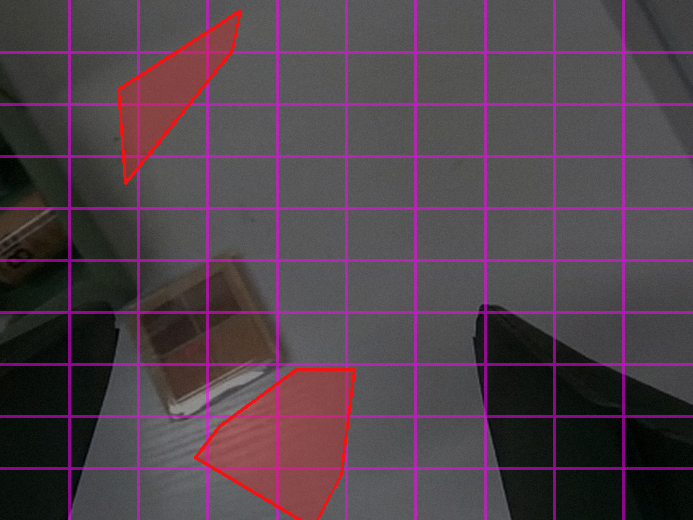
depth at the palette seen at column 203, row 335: 339 millimeters
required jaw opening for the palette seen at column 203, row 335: 69 millimeters
